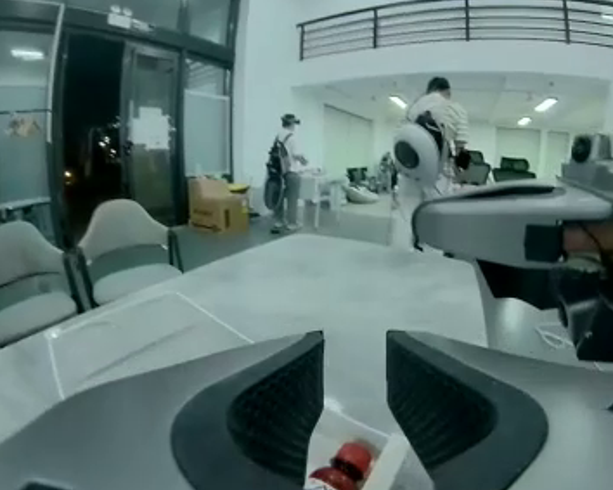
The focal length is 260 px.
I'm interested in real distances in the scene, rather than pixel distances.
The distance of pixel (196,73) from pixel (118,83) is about 126 cm.
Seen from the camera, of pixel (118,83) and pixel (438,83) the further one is pixel (118,83).
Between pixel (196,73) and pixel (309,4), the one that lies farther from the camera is pixel (309,4).
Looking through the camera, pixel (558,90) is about 275 cm away.
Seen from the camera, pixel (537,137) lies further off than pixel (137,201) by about 259 cm.
